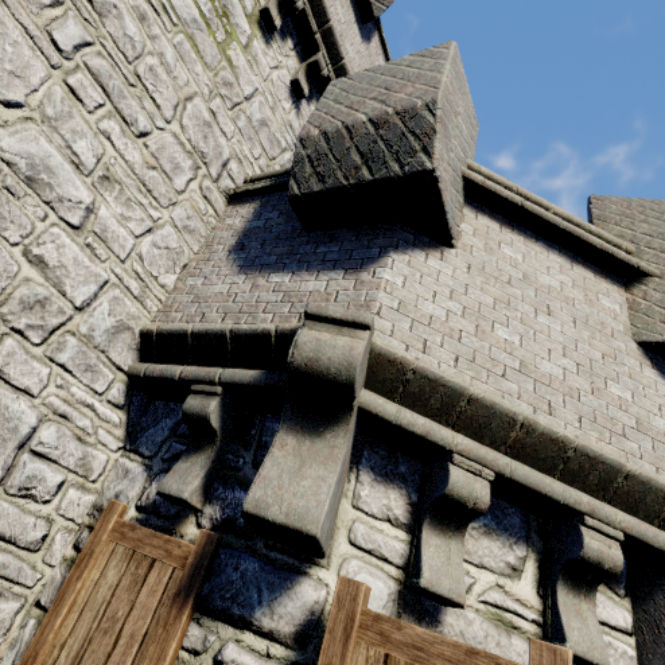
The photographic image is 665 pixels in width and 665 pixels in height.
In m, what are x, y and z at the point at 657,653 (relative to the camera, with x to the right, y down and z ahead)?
(2.26, 2.23, 3.39)

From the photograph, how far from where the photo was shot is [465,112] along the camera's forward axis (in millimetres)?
4363

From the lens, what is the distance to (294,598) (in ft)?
9.01

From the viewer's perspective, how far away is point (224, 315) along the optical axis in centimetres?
380

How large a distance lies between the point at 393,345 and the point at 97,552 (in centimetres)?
272

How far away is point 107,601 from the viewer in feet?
9.89

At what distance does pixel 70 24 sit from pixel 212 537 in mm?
4245

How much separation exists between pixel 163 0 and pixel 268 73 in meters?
1.91

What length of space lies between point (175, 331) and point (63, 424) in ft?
3.77

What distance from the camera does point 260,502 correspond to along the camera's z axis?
2560 millimetres

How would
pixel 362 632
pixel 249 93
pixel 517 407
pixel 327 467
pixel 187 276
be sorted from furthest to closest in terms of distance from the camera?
pixel 249 93
pixel 187 276
pixel 517 407
pixel 327 467
pixel 362 632

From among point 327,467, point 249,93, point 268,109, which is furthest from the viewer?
point 268,109

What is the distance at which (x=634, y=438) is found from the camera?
3671 millimetres

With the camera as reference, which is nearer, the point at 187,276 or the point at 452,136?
the point at 452,136

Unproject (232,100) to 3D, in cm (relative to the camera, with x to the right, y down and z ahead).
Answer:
(-127, -294, 518)

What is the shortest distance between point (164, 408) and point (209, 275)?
1.37 metres

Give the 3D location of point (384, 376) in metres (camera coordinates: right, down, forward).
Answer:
(0.36, 0.30, 3.13)

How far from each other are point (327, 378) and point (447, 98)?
264 centimetres

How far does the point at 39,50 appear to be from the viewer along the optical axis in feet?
10.2

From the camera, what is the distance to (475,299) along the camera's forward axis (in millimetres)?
3704

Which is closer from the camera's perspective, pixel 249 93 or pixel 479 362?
pixel 479 362

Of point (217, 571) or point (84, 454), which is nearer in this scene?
point (217, 571)

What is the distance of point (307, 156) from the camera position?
12.8 ft
